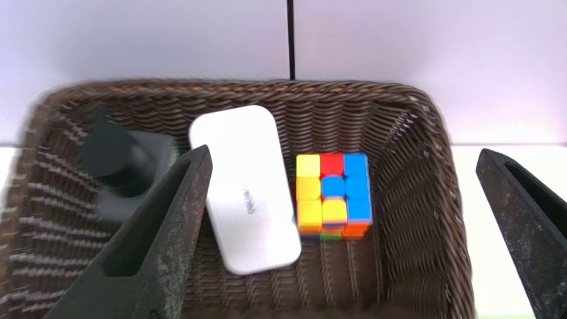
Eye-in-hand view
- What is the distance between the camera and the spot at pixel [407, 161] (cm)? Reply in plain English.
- From the lens, the spot at pixel [407, 161] is about 29.6 cm away.
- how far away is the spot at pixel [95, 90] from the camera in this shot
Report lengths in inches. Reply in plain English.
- The distance between the lens and the spot at pixel [95, 90] is 11.5 in.
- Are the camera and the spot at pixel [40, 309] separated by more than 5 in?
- Yes
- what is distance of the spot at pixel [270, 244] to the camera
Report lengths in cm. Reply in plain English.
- Along the camera's viewing axis, the spot at pixel [270, 244] is 29.2 cm out.
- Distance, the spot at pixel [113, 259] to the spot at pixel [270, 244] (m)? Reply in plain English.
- Going straight from the spot at pixel [113, 259] to the spot at pixel [270, 244] covers 0.216 m.
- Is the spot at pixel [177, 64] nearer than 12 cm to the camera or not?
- No
